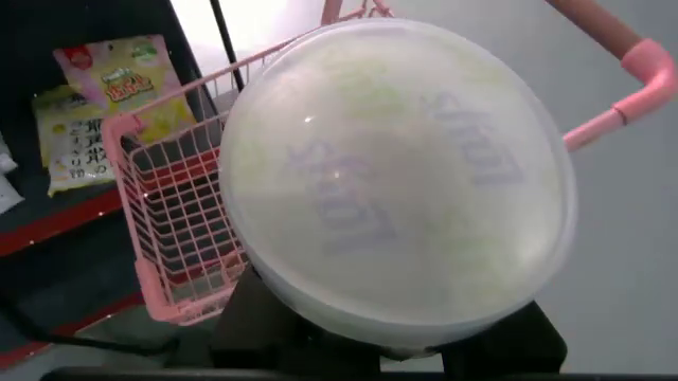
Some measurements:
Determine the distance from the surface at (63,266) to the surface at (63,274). 1 inch
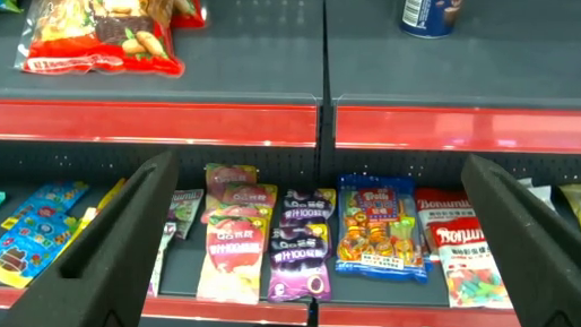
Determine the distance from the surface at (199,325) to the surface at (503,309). 28 inches
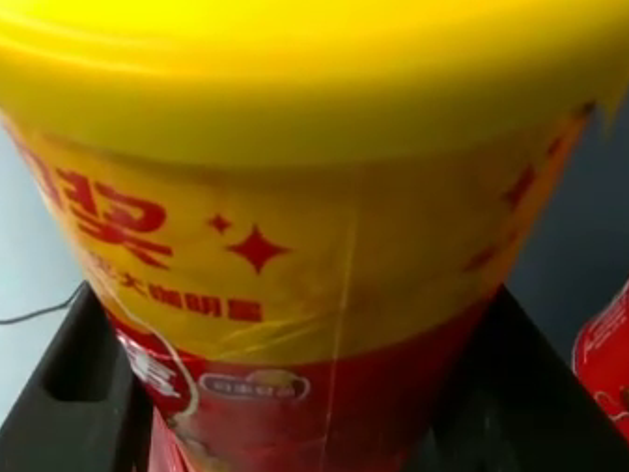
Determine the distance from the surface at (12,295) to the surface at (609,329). 51 inches
